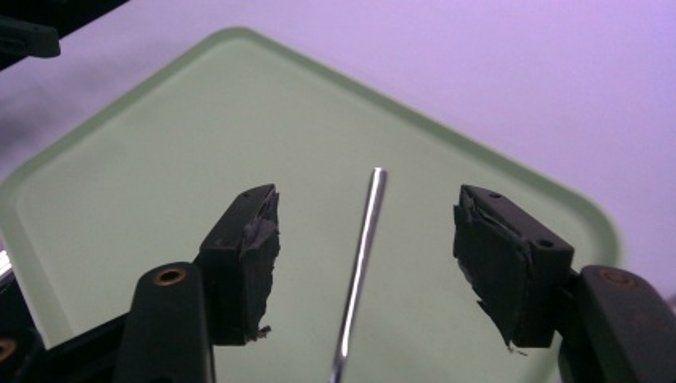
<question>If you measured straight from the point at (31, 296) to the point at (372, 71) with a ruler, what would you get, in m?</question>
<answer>0.298</answer>
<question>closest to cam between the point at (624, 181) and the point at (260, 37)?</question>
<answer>point at (624, 181)</answer>
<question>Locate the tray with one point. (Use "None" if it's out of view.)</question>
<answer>(198, 144)</answer>
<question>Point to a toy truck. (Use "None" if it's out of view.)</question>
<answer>None</answer>
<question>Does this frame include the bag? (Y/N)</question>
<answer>N.</answer>
